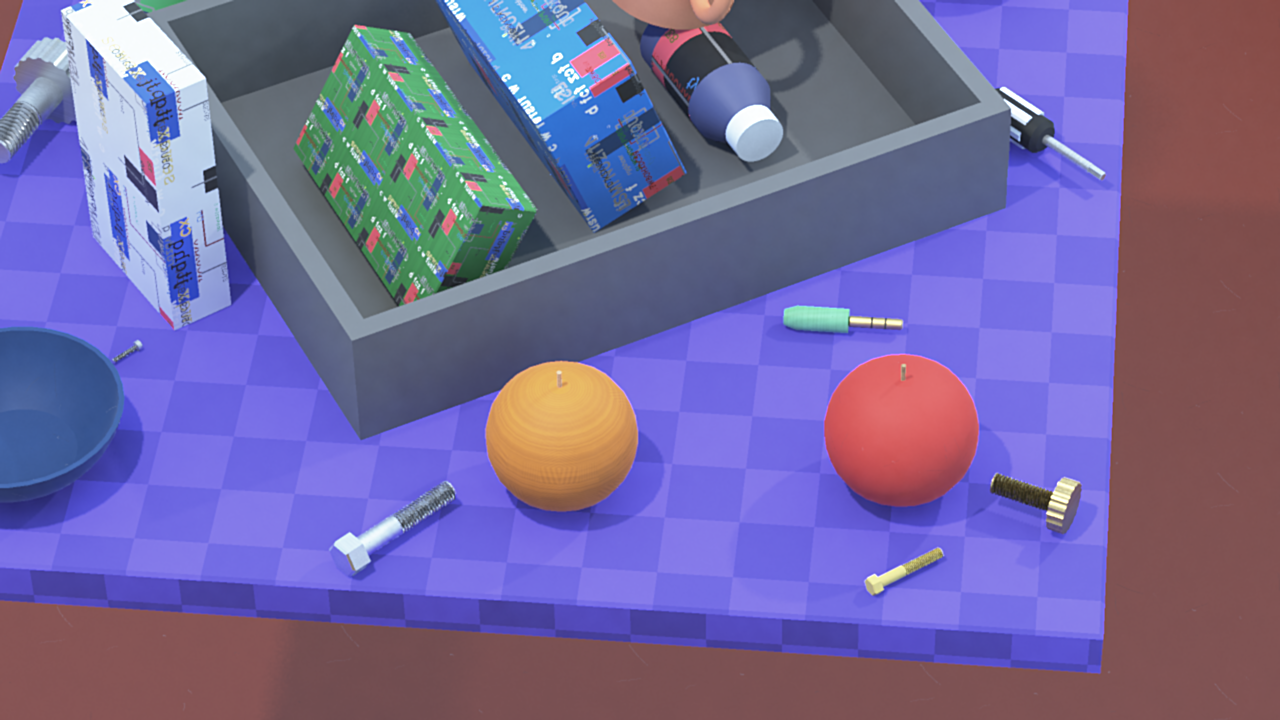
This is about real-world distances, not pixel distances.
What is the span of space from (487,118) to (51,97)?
251 millimetres

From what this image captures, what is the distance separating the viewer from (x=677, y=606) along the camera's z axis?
2.281 meters

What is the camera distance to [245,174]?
95.01 inches

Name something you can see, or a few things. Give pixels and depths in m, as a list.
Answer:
- box [148,158]: 2.350 m
- bolt [901,571]: 2.286 m

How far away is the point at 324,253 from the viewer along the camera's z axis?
2472mm

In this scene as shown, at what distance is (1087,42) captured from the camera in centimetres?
259.6

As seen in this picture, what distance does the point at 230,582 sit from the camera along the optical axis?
2.301 m

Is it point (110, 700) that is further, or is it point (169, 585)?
point (110, 700)

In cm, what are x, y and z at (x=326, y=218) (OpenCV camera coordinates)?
(-17.7, -8.0, 249.3)

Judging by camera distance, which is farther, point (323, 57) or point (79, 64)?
point (323, 57)

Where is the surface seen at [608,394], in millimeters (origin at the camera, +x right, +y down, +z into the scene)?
(-16, 18, 2297)

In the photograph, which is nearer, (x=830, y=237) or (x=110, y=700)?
(x=830, y=237)

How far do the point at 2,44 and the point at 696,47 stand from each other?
165.5 cm

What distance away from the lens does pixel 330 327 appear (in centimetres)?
235.0

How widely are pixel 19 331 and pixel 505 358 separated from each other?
26.3 centimetres

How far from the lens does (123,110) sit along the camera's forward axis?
235.2cm

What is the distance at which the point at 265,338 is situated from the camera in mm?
2428

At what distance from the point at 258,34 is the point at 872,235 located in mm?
380
